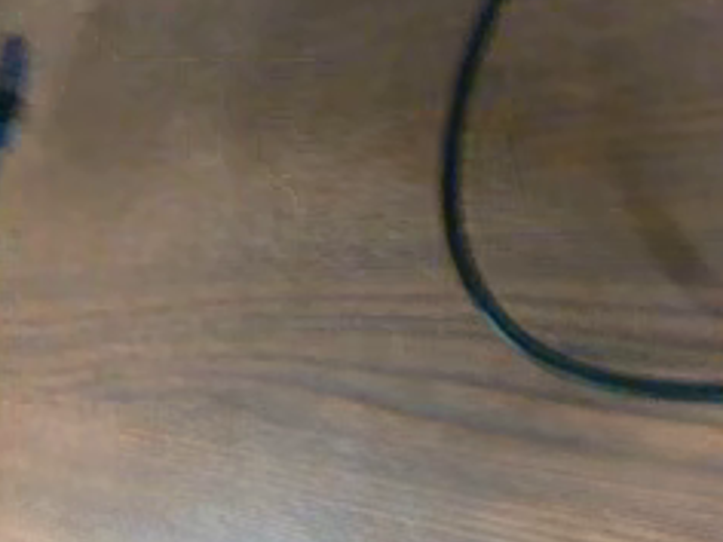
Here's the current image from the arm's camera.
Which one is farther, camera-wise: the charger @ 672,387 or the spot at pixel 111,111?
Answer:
I think the spot at pixel 111,111.
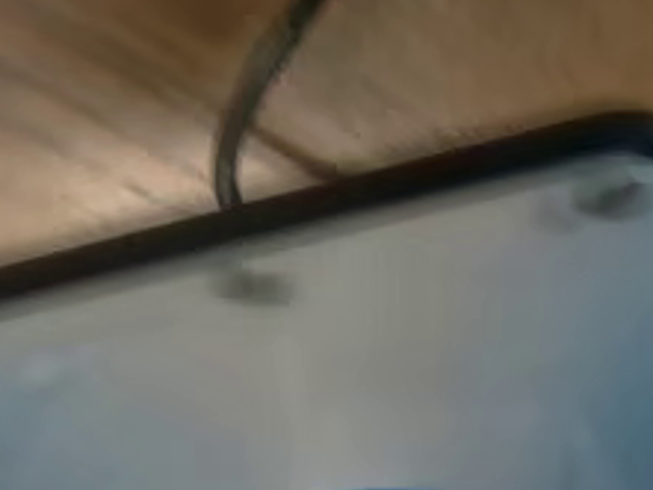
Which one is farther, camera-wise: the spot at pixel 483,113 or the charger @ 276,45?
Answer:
I think the spot at pixel 483,113.
